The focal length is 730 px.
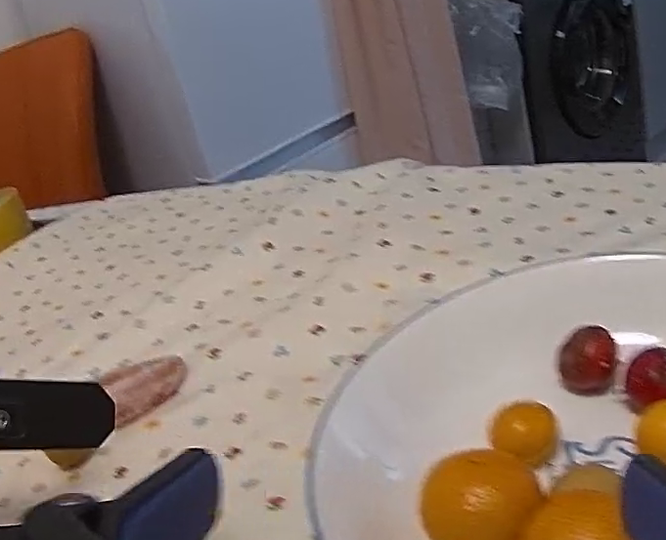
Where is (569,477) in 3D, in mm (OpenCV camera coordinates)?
(74, 66, 215)

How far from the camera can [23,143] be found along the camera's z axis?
47.89 inches

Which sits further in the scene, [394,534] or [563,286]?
[563,286]

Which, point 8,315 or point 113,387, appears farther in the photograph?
point 8,315

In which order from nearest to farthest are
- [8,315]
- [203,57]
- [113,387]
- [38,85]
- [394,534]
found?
1. [394,534]
2. [113,387]
3. [8,315]
4. [203,57]
5. [38,85]

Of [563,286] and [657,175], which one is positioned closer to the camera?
[563,286]

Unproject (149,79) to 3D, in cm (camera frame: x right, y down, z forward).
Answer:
(-29.8, -30.3, 111.7)

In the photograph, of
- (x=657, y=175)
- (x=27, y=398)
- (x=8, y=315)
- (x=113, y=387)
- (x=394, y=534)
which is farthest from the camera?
(x=8, y=315)

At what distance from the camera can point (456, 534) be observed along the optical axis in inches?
8.17

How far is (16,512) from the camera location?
1.004 feet

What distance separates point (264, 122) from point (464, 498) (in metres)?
1.05

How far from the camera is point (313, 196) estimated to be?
525 millimetres

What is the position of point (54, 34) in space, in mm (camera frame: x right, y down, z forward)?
(-514, -425, 1214)

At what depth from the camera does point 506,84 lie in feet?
5.04

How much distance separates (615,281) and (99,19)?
1084mm

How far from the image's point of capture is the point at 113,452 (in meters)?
0.33

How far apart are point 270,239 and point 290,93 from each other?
0.79 meters

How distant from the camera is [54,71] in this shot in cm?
116.5

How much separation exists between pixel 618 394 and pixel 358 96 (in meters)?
1.10

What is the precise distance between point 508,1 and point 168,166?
866mm

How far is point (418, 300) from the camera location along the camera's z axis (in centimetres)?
38.0

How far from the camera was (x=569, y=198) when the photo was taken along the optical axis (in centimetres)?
45.2

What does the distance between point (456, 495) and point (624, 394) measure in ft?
0.31
